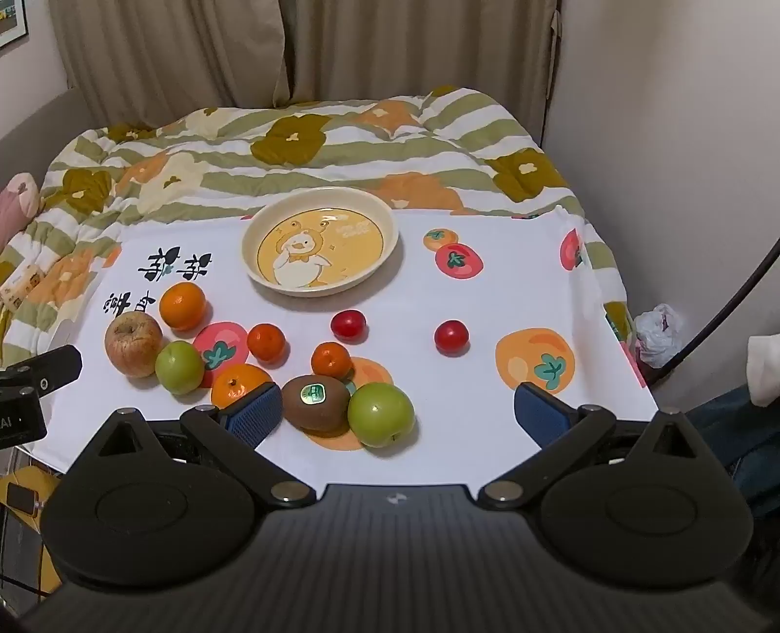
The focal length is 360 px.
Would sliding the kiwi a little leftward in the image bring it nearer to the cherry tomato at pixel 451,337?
no

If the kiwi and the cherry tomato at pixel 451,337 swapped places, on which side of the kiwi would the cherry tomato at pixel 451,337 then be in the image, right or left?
left

